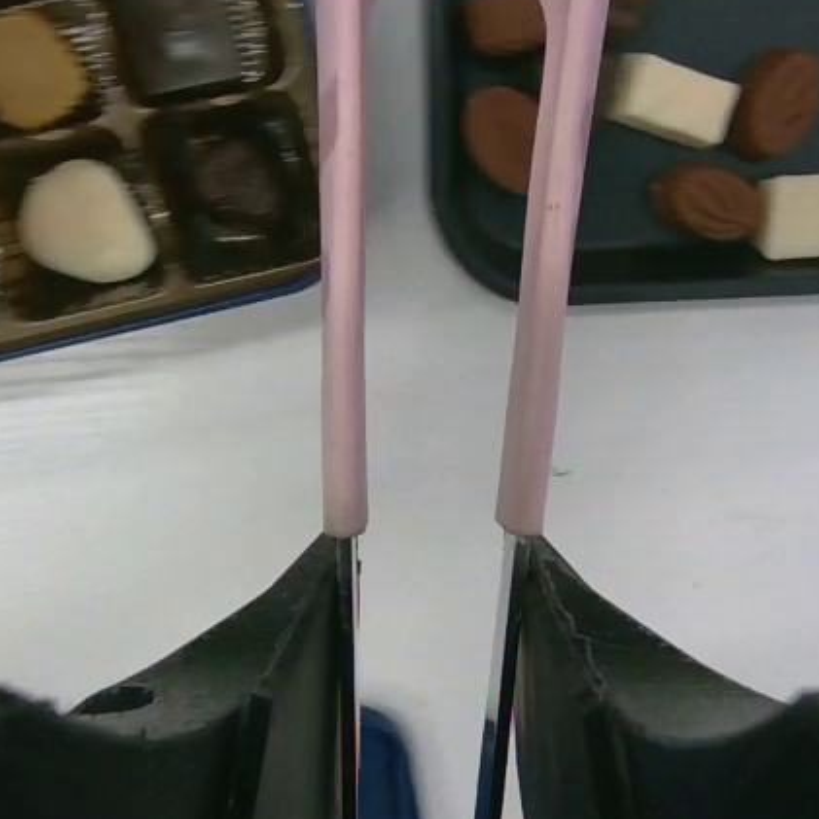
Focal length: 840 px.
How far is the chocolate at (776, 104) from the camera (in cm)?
27.3
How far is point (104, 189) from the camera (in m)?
0.228
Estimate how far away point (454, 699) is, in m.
0.331
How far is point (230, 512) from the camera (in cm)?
28.9
